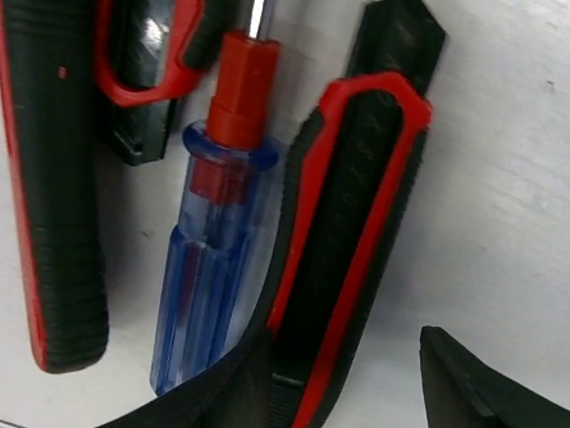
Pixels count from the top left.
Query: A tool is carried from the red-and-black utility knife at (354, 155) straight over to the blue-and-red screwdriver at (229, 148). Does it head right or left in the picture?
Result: left
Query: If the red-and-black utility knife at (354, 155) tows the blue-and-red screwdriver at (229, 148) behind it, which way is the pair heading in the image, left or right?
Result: right
